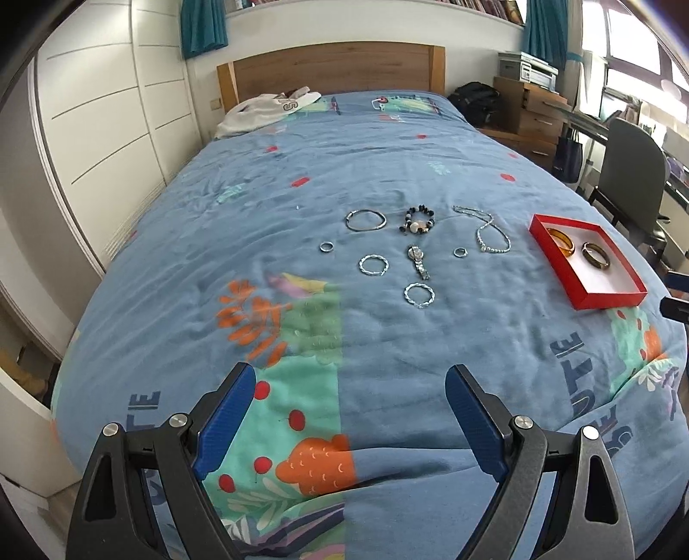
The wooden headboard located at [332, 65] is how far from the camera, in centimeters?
125.0 centimeters.
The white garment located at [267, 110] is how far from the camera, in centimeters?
113.2 centimeters.
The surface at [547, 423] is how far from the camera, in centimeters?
20.3 centimeters.
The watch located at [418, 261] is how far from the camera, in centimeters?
37.0 centimeters.
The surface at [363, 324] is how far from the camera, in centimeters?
30.3 centimeters.
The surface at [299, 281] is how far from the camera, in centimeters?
35.2 centimeters.
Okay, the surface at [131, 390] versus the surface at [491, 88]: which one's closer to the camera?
The surface at [131, 390].
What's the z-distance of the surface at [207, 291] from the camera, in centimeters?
35.6 centimeters.
